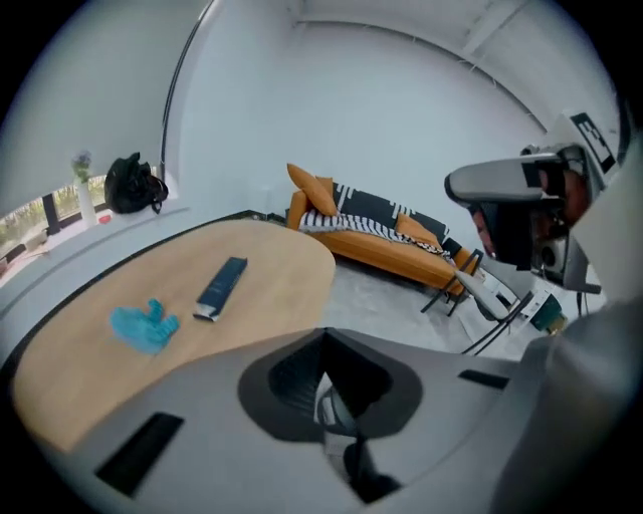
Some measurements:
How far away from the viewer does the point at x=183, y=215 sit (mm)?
938 mm
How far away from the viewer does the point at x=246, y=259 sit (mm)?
357 mm
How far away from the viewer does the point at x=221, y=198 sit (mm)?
1288 mm
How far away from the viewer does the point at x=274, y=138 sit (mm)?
1429 mm
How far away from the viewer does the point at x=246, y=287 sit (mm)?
299 mm
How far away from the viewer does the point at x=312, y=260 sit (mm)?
458 mm
